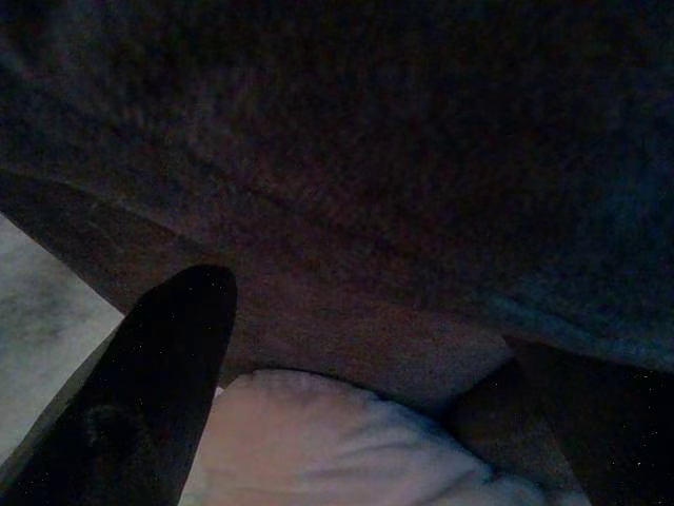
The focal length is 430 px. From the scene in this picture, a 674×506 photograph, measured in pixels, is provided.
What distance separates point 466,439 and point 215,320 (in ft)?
0.733

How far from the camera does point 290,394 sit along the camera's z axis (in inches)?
9.81

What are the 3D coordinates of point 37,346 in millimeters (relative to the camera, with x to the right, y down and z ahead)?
(-374, 115, 527)

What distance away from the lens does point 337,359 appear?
0.216m

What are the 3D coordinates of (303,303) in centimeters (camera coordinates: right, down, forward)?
(-1.4, 2.0, 16.9)

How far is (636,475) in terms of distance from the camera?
61mm

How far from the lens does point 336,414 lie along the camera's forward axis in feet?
0.793

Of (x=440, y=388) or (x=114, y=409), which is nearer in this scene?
(x=114, y=409)

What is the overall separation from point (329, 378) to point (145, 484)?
0.193 m

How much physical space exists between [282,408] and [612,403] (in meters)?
0.206

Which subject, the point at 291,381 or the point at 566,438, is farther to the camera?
the point at 291,381

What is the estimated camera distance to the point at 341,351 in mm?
208

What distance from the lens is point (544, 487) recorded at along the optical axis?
24.5cm

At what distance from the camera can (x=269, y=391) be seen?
9.92 inches

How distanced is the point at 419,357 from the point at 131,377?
0.520ft

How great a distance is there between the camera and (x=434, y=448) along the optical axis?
0.813 feet

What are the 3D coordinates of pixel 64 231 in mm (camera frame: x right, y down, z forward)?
(-91, -7, 142)

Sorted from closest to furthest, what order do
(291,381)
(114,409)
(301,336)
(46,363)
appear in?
(114,409)
(301,336)
(291,381)
(46,363)

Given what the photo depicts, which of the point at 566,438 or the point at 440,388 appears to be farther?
the point at 440,388

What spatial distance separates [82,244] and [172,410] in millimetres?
103

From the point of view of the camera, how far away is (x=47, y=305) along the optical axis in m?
0.557

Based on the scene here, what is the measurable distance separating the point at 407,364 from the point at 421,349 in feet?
0.061

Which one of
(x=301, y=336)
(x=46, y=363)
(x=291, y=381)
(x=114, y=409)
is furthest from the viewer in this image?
(x=46, y=363)
